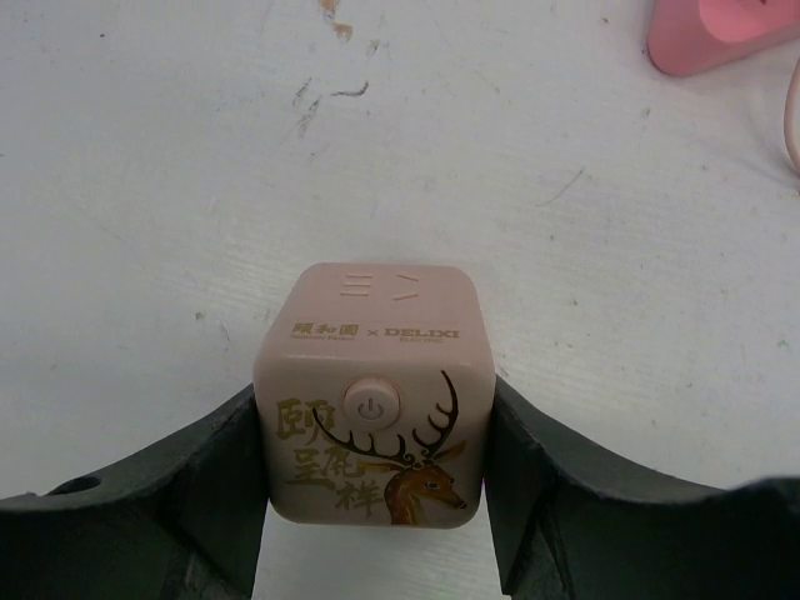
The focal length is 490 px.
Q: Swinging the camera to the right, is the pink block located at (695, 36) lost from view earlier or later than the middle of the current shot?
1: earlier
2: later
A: 2: later
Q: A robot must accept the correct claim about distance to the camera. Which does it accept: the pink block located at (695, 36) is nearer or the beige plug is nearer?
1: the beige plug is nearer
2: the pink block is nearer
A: 1: the beige plug is nearer
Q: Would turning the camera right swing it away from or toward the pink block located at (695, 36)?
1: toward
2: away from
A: 1: toward
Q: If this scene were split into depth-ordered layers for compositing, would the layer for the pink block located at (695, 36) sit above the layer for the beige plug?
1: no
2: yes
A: 1: no
